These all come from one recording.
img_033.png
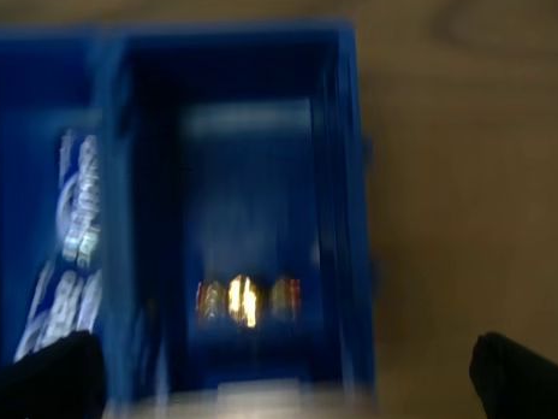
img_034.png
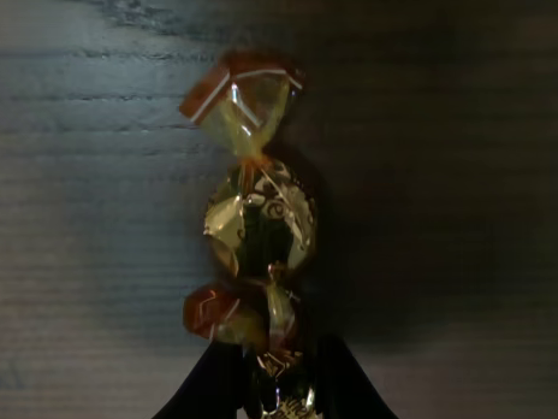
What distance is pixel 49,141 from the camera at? 8.3cm
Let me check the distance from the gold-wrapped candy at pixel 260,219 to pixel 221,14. 3.8cm
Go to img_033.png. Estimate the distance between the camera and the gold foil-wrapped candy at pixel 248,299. 22.7cm
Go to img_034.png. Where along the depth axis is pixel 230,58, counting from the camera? 7.5cm
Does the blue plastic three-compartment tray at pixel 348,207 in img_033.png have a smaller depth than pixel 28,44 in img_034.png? no
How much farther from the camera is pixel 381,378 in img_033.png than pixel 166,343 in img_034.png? 13.1cm
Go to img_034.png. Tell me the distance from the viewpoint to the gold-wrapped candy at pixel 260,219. 7.4cm
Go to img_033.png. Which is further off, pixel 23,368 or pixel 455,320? pixel 455,320
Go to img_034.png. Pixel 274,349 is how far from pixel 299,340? 0.6cm
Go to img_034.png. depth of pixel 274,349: 8.1cm
